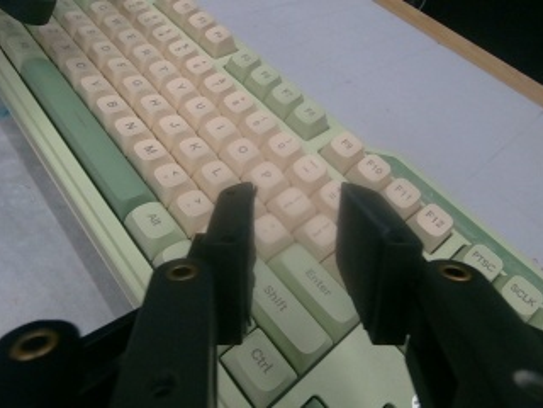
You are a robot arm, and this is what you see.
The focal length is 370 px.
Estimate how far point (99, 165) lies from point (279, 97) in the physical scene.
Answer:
10.1cm.
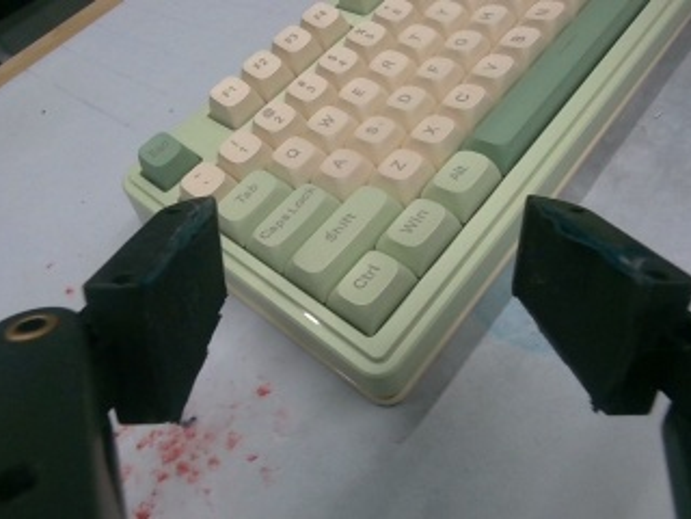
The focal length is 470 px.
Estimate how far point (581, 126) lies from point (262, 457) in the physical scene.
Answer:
15.2cm.
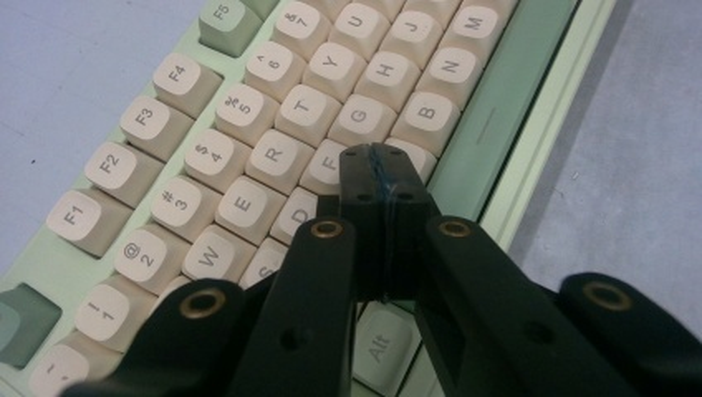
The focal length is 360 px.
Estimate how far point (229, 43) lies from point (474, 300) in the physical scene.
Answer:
12.2cm.
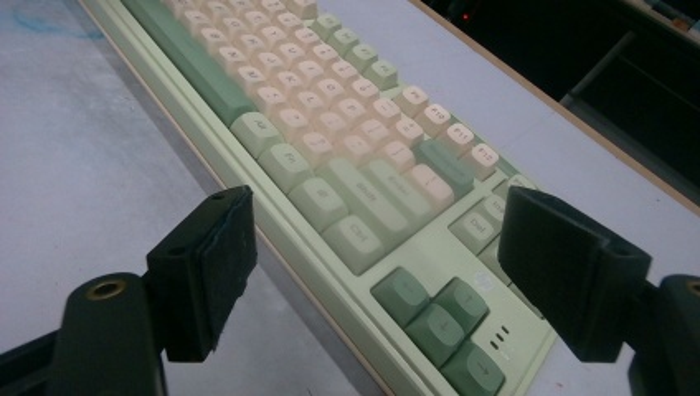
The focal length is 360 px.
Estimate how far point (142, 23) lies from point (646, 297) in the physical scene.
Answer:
24.8cm.
